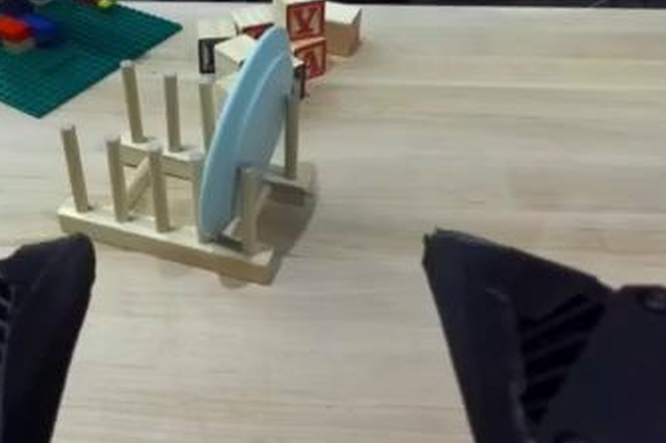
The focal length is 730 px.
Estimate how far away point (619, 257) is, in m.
0.397
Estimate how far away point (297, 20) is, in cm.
51.4
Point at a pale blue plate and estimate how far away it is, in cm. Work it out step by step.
Position in the image: (253, 116)
Endpoints: (209, 232), (285, 34)
Apparent span = √((285 − 209)² + (232 − 34)²) = 212 px
Actual span ≈ 10.5 cm
Distance from the camera = focal length × actual span / apparent span = 730 × 10.5 / 212 = 36.2 cm
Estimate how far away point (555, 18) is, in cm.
61.5
